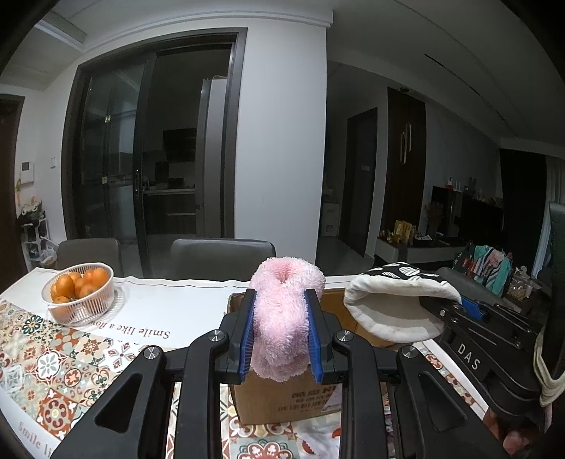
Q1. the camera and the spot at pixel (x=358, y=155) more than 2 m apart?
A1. yes

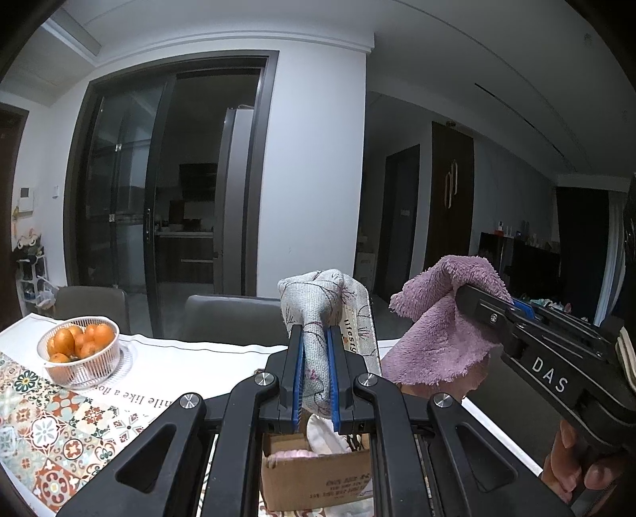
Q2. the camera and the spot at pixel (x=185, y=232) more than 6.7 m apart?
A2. no

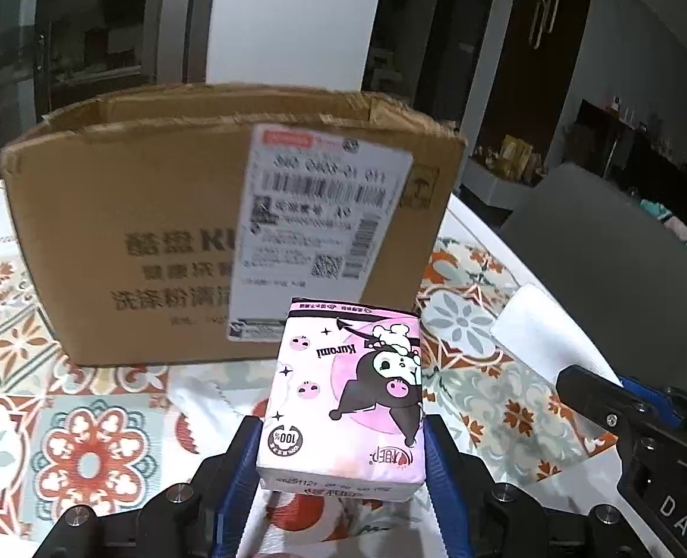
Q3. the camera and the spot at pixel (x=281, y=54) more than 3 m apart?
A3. no

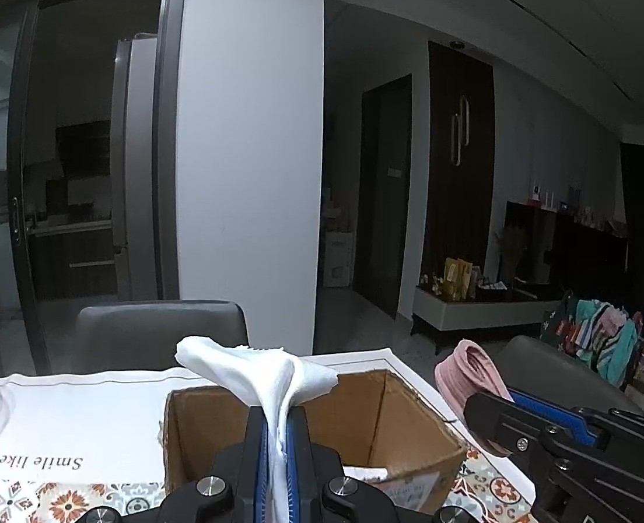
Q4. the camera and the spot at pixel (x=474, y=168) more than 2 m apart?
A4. yes

